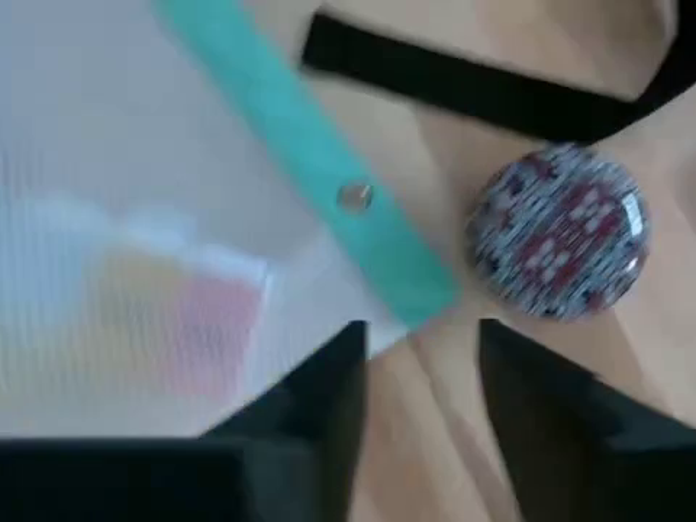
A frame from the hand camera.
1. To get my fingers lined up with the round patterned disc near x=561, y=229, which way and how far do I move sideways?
right 2.1 in
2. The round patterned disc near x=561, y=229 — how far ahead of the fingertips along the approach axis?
approximately 2.5 in
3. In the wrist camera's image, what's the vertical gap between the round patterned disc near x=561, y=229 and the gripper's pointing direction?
up 0.3 in
